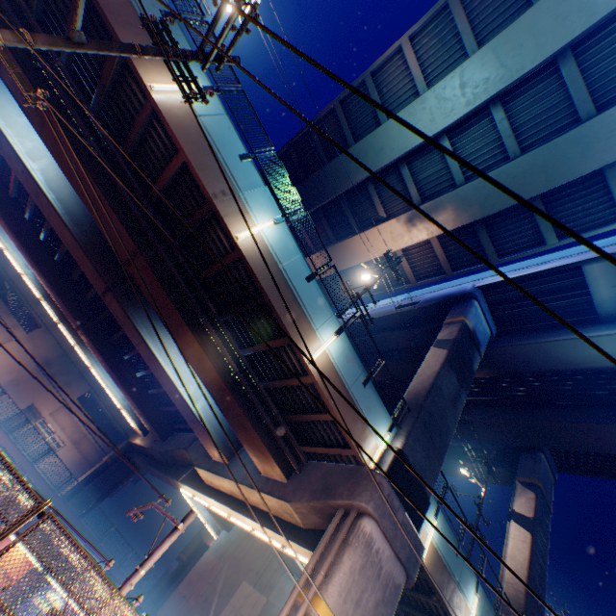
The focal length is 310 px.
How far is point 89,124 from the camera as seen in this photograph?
11273mm

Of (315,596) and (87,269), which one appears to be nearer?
(315,596)

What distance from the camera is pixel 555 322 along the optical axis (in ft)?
68.1

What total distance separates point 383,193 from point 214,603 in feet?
103

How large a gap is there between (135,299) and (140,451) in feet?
72.2

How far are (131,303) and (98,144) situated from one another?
748cm

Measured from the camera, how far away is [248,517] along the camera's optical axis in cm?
1482

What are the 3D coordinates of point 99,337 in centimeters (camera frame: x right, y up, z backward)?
(-1628, -229, -2406)

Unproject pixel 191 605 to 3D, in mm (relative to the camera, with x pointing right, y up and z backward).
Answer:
(-8567, -21822, -22562)

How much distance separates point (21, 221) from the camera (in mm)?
22406

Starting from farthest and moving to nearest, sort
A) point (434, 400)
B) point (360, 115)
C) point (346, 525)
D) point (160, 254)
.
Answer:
point (360, 115), point (434, 400), point (160, 254), point (346, 525)

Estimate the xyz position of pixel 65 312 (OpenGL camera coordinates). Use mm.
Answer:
(-19022, -340, -24203)

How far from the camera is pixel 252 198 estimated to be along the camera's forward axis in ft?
36.4

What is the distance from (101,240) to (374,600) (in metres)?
18.9

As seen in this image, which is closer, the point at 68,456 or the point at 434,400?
the point at 434,400

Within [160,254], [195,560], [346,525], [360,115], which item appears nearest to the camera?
[346,525]

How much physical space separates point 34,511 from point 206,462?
52.8 feet

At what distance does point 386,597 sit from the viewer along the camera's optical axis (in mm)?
10344

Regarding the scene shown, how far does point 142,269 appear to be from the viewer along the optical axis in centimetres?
1212

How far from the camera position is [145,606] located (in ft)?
75.5

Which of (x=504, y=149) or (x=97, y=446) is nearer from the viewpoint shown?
(x=504, y=149)

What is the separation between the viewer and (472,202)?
17812mm

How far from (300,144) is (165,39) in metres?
19.3
